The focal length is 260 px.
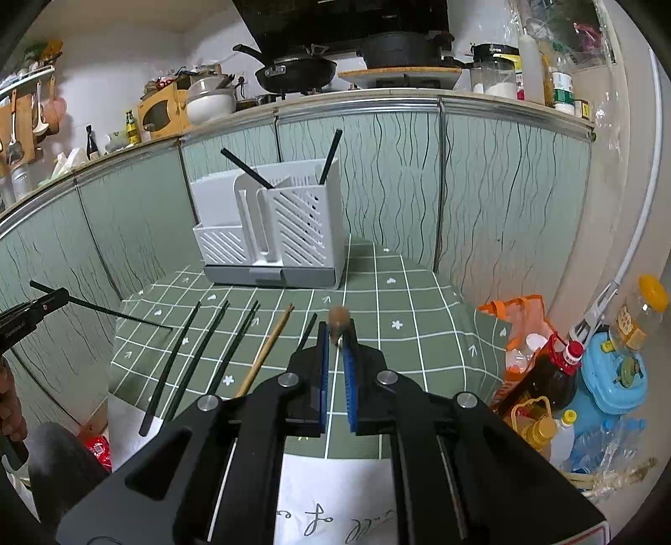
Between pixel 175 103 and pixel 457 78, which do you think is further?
pixel 175 103

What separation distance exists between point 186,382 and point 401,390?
28.9 cm

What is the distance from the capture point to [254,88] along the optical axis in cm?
112.1

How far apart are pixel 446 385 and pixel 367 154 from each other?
22.24 inches

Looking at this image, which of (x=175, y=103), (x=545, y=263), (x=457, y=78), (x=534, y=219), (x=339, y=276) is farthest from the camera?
(x=175, y=103)

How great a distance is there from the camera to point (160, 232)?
79.6cm

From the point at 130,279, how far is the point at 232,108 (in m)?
0.70

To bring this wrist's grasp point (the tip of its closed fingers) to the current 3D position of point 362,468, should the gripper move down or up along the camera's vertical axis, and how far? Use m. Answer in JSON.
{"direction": "down", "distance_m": 0.137}

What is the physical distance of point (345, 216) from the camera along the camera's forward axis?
0.73 m

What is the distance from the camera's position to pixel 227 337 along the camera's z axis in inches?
12.62

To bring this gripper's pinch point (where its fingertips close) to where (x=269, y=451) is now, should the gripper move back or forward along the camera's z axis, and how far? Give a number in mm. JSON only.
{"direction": "back", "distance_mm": 79}

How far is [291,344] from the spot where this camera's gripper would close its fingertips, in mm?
194

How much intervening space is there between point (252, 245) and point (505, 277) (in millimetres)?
674

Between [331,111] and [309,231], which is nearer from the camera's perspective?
[309,231]

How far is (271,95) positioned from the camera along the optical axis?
893mm

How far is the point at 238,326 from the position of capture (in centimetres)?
34.0

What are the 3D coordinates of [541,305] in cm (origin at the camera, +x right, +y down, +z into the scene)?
(57.0, 10.3, 52.9)

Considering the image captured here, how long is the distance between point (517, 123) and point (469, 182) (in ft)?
0.69

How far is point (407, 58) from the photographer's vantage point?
1.947 ft

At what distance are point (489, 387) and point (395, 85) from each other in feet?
3.13

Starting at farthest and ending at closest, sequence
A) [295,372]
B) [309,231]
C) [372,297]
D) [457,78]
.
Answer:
[457,78] > [372,297] > [309,231] > [295,372]

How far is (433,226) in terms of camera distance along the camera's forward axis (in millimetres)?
650

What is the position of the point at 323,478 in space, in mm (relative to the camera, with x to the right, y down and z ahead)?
(-8, 181, 167)

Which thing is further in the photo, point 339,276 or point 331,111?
point 331,111

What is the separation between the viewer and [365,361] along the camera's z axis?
93 millimetres

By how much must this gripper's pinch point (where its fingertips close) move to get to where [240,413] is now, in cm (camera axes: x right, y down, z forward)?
(-3.0, 1.0, -6.0)

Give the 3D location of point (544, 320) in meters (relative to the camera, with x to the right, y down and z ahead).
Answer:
(0.555, 0.138, 0.494)
